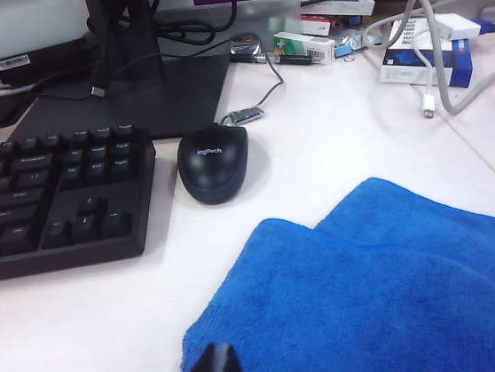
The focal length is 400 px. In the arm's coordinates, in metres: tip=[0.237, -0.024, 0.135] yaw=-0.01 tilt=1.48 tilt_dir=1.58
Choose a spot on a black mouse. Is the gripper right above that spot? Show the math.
Black mouse: at (213, 152)
Where the gripper would land: below the image
Gap right in the image ≈ -0.042 m
Gap up in the image ≈ 0.235 m
Image right, in the arm's axes = (cos(yaw), sin(yaw)) = (cos(-0.01), sin(-0.01)) = (1.000, -0.010)
Image up, in the arm's axes = (-sin(yaw), cos(yaw)) = (0.010, 1.000)
Move = gap right * image right + gap up * image up = -0.042 * (1.000, -0.010) + 0.235 * (0.010, 1.000) = (-0.040, 0.235) m
Target = tip + move = (0.237, -0.024) + (-0.040, 0.235) = (0.197, 0.211) m
Distance to move = sqrt((-0.040)^2 + 0.235^2) = 0.238 m
Lined up (within 0.02 m)? 0.238 >= 0.02, so no
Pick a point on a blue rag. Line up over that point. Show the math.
Blue rag: at (326, 316)
Where the gripper would land: below the image
Gap right in the image ≈ 0.031 m
Gap up in the image ≈ 0.084 m
Image right, in the arm's axes = (cos(yaw), sin(yaw)) = (cos(-0.01), sin(-0.01)) = (1.000, -0.010)
Image up, in the arm's axes = (-sin(yaw), cos(yaw)) = (0.010, 1.000)
Move = gap right * image right + gap up * image up = 0.031 * (1.000, -0.010) + 0.084 * (0.010, 1.000) = (0.032, 0.084) m
Target = tip + move = (0.237, -0.024) + (0.032, 0.084) = (0.269, 0.060) m
Distance to move = sqrt(0.032^2 + 0.084^2) = 0.090 m
Lined up to begin with (within 0.02 m)? 0.090 >= 0.02, so no
